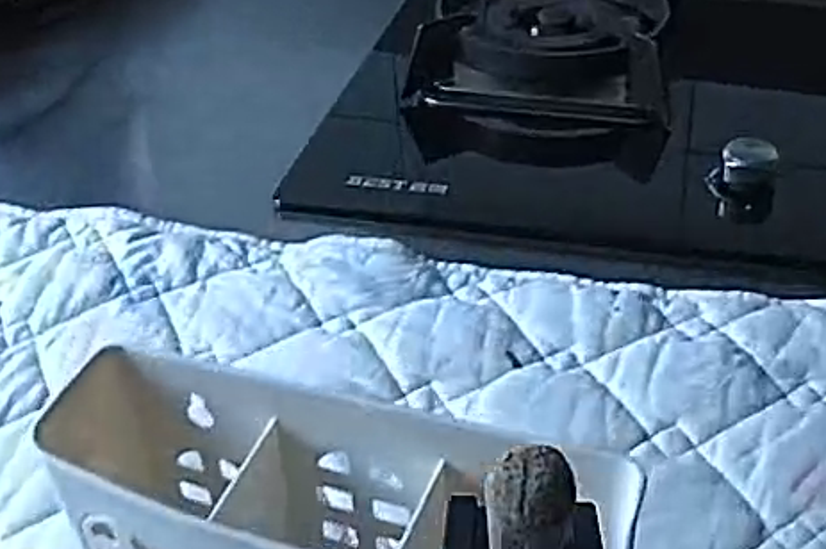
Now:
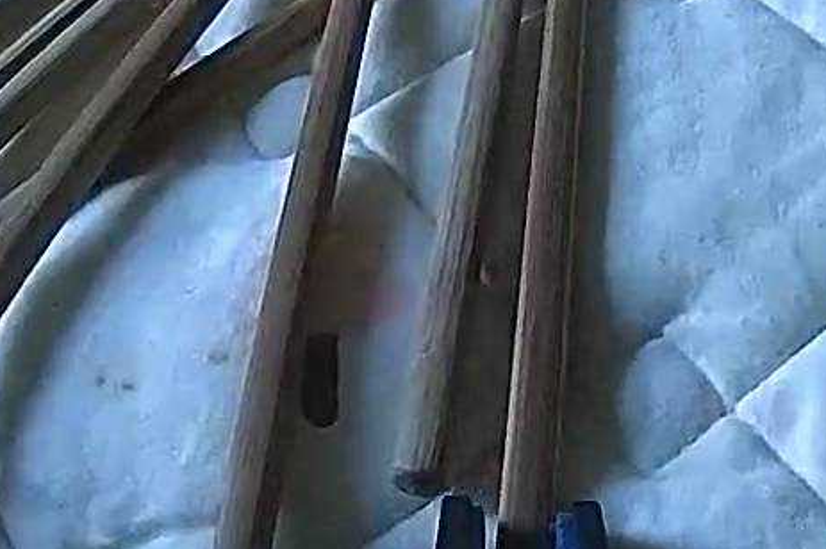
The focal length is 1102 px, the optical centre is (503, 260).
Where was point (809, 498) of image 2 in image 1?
out of view
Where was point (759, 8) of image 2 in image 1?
out of view
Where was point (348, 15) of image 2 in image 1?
out of view
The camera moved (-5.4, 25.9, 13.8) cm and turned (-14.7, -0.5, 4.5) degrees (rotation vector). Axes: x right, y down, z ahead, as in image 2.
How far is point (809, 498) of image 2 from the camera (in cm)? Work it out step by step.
Same point in image 1: out of view, so can't triangulate
Depth by eye ≈ 13.1 cm
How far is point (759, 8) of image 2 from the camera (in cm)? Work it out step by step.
Same point in image 1: out of view, so can't triangulate
Depth by eye ≈ 19.3 cm
